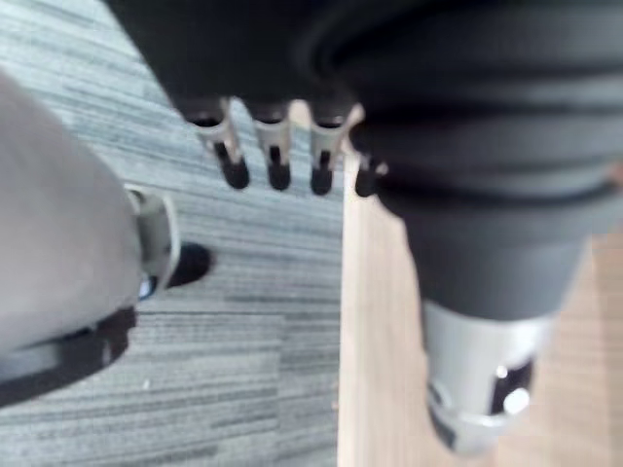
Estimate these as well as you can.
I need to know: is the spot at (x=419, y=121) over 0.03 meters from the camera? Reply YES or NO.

YES

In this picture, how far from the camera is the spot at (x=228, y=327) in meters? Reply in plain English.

Measured from the camera, the spot at (x=228, y=327) is 0.445 meters away.

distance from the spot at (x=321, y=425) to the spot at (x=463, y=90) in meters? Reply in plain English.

In the real scene, the spot at (x=321, y=425) and the spot at (x=463, y=90) are separated by 0.570 meters, point to point.

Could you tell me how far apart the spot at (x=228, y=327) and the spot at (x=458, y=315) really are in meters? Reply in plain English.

Measured point to point, the spot at (x=228, y=327) and the spot at (x=458, y=315) are 0.434 meters apart.

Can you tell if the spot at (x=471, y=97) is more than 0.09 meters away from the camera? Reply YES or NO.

NO

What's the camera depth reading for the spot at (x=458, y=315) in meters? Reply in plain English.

The spot at (x=458, y=315) has a depth from the camera of 0.062 meters.

